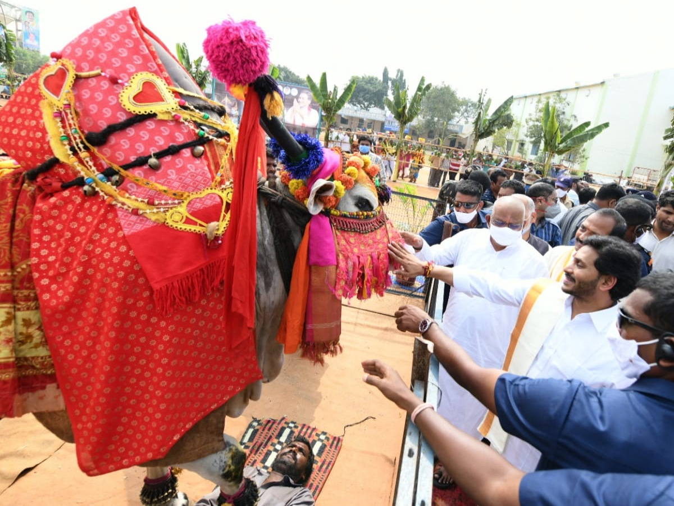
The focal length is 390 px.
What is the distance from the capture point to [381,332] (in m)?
6.50

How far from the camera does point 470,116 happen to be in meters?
68.2

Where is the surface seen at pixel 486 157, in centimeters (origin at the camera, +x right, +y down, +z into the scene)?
(1152, -740, 2980)

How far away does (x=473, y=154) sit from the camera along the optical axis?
2233cm

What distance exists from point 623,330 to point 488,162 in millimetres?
27463

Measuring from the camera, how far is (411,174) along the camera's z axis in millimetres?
25953

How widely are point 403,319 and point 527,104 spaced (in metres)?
60.4

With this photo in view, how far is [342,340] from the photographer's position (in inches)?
238

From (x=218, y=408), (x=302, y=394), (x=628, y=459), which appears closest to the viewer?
(x=628, y=459)

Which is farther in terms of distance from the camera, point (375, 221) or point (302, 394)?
point (302, 394)

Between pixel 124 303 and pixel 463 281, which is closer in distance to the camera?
pixel 124 303

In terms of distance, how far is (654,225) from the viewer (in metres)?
4.46

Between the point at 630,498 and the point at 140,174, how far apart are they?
226 cm

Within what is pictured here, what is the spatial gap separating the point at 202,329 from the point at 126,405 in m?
0.50

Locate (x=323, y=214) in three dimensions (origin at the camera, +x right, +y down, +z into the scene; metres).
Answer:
(-0.08, -0.23, 2.28)

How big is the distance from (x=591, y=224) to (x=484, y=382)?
232 centimetres

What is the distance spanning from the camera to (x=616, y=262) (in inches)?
84.3

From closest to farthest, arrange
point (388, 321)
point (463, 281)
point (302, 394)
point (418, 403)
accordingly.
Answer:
point (418, 403), point (463, 281), point (302, 394), point (388, 321)

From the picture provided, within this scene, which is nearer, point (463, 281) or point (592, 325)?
point (592, 325)

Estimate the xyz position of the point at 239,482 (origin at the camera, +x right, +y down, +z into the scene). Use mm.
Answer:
(-634, 1492, 2508)

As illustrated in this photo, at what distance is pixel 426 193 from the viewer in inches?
882

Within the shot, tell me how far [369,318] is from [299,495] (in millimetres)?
4130

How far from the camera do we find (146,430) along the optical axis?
6.36 feet
